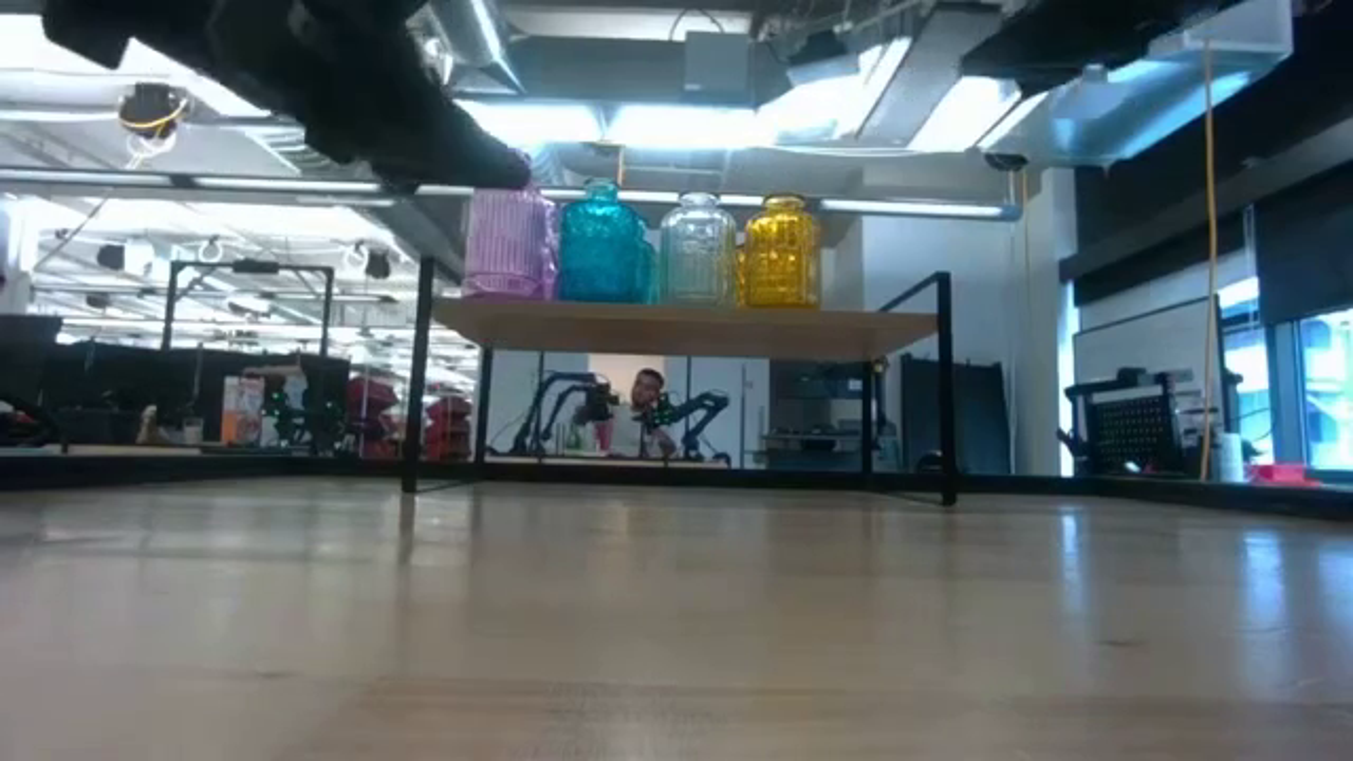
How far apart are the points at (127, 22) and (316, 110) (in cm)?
8.6
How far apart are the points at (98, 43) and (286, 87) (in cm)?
10.5
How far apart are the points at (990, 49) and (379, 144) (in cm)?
32.7
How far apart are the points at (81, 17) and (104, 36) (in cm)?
1.5
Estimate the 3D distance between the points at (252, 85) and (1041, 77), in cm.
41.1
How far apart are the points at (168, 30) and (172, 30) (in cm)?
0.2
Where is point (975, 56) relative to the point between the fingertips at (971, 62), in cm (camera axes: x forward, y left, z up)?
-0.6, 0.0, 0.1
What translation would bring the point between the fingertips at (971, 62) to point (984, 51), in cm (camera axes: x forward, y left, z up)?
-0.8, -0.4, 0.2
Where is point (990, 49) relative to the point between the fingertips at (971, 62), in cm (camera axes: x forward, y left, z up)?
-0.9, -0.7, 0.3
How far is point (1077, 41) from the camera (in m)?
0.375
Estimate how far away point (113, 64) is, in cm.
33.4
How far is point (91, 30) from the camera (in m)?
0.315
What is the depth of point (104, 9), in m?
0.304
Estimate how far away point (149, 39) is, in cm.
30.9
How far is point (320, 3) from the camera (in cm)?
29.6
